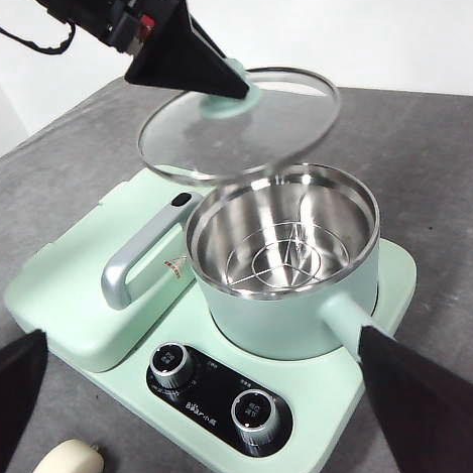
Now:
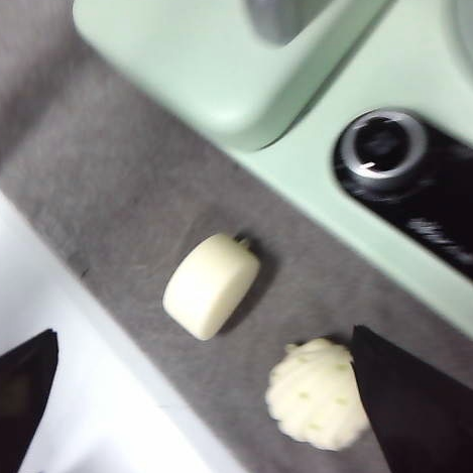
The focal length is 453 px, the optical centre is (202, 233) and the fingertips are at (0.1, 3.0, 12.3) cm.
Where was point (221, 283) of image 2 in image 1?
[68, 469]
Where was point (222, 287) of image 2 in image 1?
[69, 472]
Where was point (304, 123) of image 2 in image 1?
[133, 355]
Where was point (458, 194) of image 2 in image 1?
[209, 387]
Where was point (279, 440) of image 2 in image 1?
out of view
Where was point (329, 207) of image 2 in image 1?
[143, 402]
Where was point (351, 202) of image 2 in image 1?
[156, 397]
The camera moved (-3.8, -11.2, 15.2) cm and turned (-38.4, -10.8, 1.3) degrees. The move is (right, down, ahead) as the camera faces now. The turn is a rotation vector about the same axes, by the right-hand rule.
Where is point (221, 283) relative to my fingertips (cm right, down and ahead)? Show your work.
Same point in image 1: (68, 469)
Lens distortion: small
With the camera's turn undone = (68, 469) rotated by (38.4, 10.8, -1.3) degrees = (169, 145)
Shift in y = 145 - 283 = -138 px
Pixels from centre = 145 - 233 = -88 px
Depth = (focal length * move down - pixels from centre * move ahead) / shift = (453 * (-11.2) - (-88) * 15.2) / (-138) = (-5073.6 - (-1337.6)) / (-138) = -3736 / (-138) = 27.1 cm
Right of the camera = (x - centre x) * depth / focal length = (221 - 202) * 27.1 / 453 = 1.1 cm
Down from the camera = (y - centre y) * depth / focal length = (283 - 233) * 27.1 / 453 = 3.0 cm
Offset = (right, down, depth) - fingertips = (1.1, 3.0, 27.1) - (0.1, 3.0, 12.3) = (1.0, 0.0, 14.8) cm
Between the fingers? no
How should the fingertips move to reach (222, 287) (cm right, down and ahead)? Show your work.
Same point in image 1: (69, 472)
Lens distortion: small
With the camera's turn undone = (69, 472) rotated by (38.4, 10.8, -1.3) degrees = (171, 147)
Shift in y = 147 - 287 = -140 px
Pixels from centre = 147 - 233 = -86 px
Depth = (focal length * move down - pixels from centre * move ahead) / shift = (453 * (-11.2) - (-86) * 15.2) / (-140) = (-5073.6 - (-1307.2)) / (-140) = -3766.4 / (-140) = 26.9 cm
Right of the camera = (x - centre x) * depth / focal length = (222 - 202) * 26.9 / 453 = 1.2 cm
Down from the camera = (y - centre y) * depth / focal length = (287 - 233) * 26.9 / 453 = 3.2 cm
Offset = (right, down, depth) - fingertips = (1.2, 3.2, 26.9) - (0.1, 3.0, 12.3) = (1.1, 0.2, 14.6) cm
Between the fingers? no
